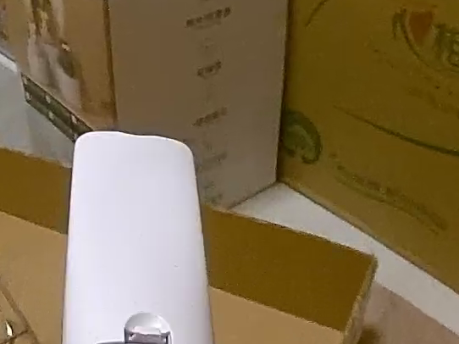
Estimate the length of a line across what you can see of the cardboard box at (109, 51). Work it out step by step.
True size ≈ 18.0 cm
Opposite edges: (12, 45), (282, 64)
Apparent size = sqrt((282 - 12)^2 + (64 - 45)^2) = 271 px
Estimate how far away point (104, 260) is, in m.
0.15
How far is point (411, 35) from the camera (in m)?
0.32
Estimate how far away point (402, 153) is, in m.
0.36
